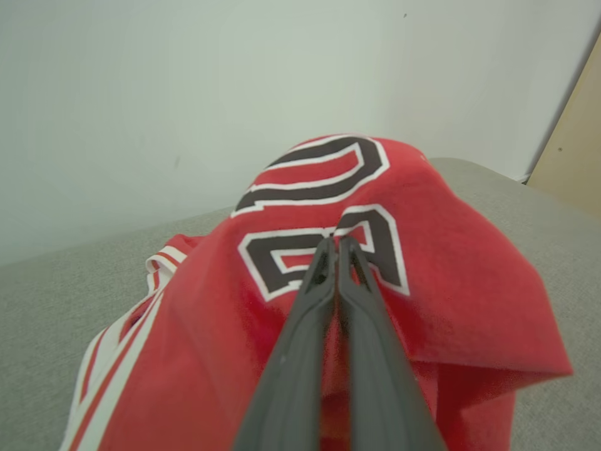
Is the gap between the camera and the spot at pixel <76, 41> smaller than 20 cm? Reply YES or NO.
NO.
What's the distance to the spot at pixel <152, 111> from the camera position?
39.0 cm or so.
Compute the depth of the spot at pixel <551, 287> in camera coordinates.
The depth is 26.3 cm.
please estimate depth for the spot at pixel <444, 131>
Somewhere near 68.5 cm.
